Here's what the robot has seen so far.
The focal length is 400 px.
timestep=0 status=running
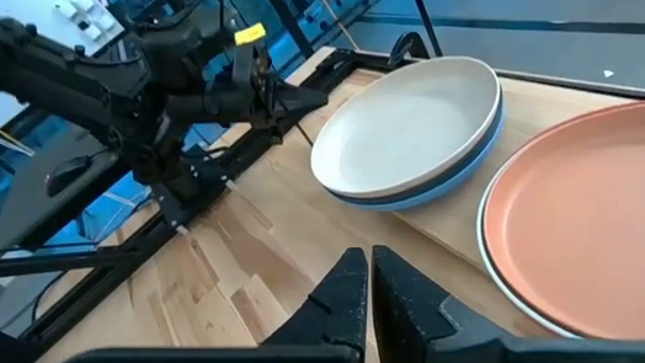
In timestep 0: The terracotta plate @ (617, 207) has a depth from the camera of 26.2 cm.
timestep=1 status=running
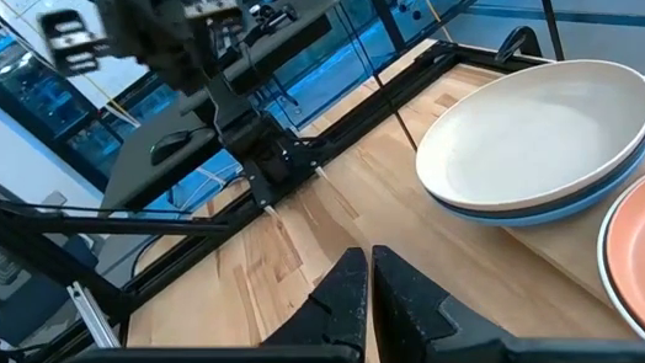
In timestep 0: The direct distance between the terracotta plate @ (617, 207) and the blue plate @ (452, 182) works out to 11.9 cm.
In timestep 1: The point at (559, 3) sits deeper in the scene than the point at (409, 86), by 165.1 cm.
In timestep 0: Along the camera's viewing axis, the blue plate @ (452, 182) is 34.4 cm out.
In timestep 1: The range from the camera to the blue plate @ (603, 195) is 29.0 cm.
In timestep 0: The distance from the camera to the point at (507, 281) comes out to 24.0 cm.
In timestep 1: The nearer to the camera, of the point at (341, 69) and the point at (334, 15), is the point at (334, 15).
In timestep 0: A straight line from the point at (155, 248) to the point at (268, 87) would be 34.2 cm long.
